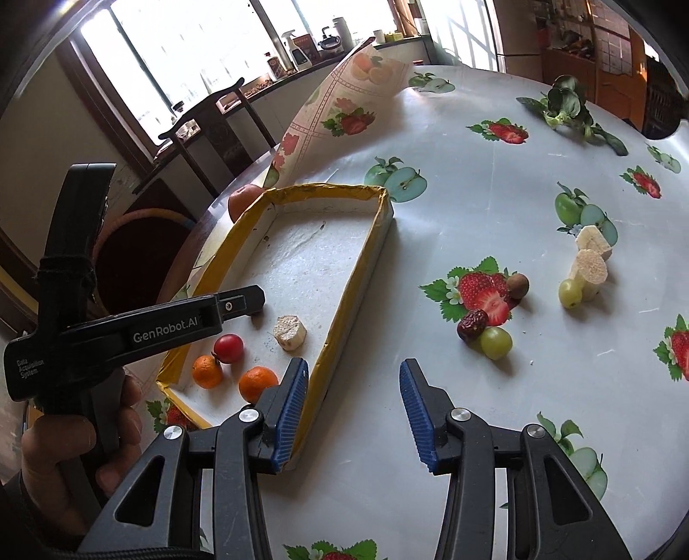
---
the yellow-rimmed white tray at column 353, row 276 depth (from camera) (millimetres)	218
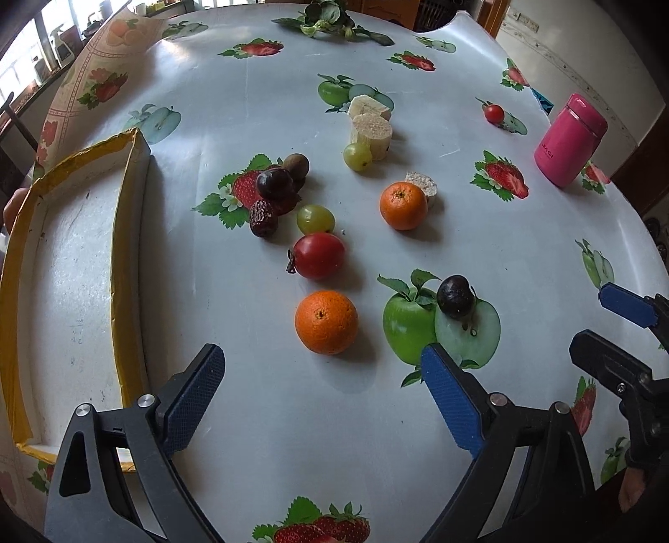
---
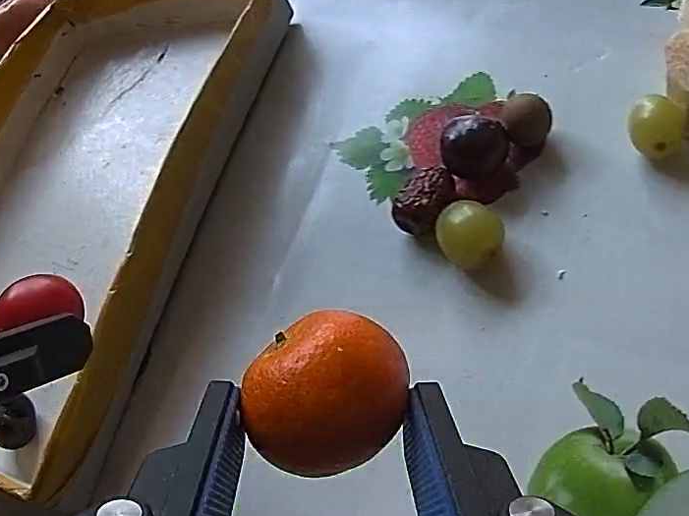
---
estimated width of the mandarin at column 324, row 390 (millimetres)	35
